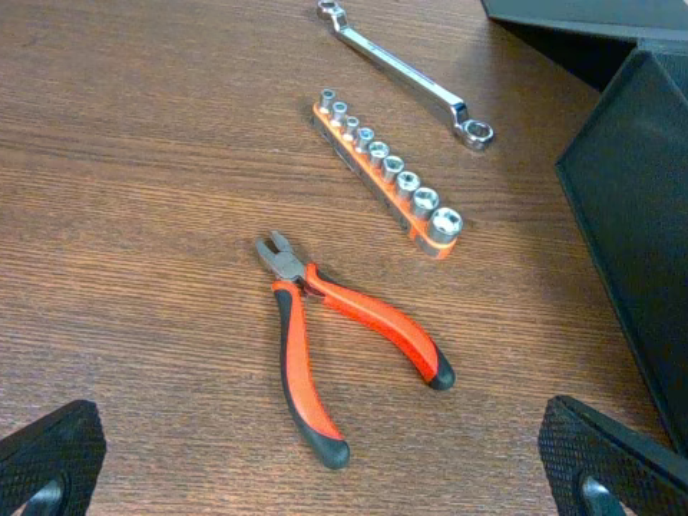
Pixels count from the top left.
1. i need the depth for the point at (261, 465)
18.0cm
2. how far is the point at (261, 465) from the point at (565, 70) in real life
34.8cm
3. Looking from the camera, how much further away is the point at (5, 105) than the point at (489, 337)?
3.5cm
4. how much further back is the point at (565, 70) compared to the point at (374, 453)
17.0cm
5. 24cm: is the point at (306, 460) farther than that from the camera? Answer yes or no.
No
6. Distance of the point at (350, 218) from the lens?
25.2cm
